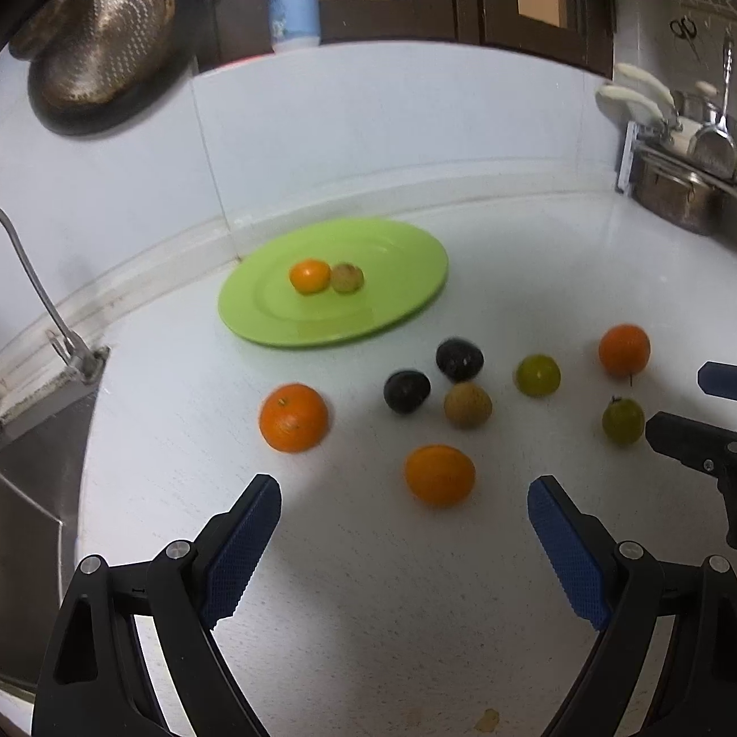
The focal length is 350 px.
Q1. Starting at the brown fruit at (469, 407) in the picture, which direction, right or left, leads horizontally to the orange at (293, 423)?
1. right 2. left
A1. 2.

Q2. In image coordinates where x increases rightward, what sign, positive or negative, does the horizontal displacement from the orange at (293, 423) to the brown fruit at (469, 407) have?
1. positive 2. negative
A2. 1.

